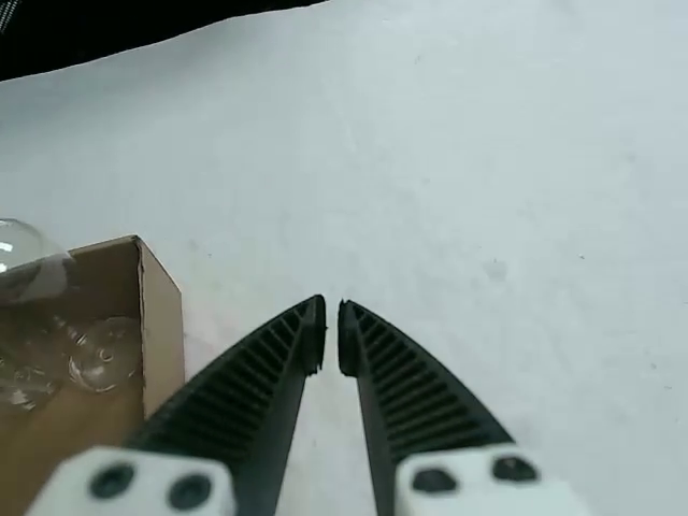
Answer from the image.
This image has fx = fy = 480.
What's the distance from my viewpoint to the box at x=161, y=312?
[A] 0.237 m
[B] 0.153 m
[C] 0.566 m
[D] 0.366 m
[A] 0.237 m
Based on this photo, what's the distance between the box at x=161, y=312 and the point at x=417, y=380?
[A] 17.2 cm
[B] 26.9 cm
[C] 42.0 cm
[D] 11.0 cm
[A] 17.2 cm
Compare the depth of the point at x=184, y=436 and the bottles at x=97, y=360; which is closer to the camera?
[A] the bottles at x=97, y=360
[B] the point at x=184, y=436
[B] the point at x=184, y=436
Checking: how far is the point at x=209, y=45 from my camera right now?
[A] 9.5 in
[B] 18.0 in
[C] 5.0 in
[B] 18.0 in
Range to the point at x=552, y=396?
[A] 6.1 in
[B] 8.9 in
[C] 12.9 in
[B] 8.9 in
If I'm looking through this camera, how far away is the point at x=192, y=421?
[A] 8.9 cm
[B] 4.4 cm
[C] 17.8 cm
[A] 8.9 cm
